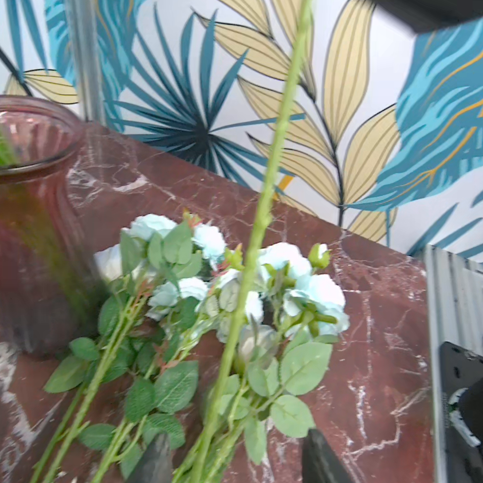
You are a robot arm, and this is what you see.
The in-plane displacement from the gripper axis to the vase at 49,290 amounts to 17 cm to the left and 8 cm down.
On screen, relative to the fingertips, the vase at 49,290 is higher.
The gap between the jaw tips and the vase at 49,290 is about 28 cm.
